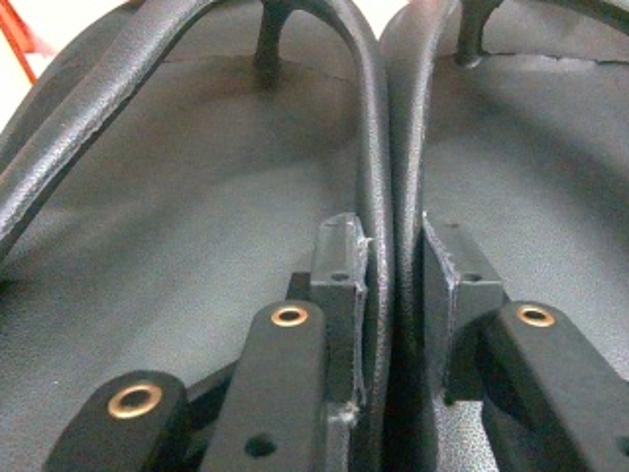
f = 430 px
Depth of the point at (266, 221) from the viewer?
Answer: 5.1 inches
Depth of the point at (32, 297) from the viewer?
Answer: 4.6 inches
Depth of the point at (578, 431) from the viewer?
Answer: 1.8 inches
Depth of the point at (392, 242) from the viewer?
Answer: 3.6 inches
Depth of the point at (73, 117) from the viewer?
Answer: 4.3 inches
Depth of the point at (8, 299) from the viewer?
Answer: 4.6 inches
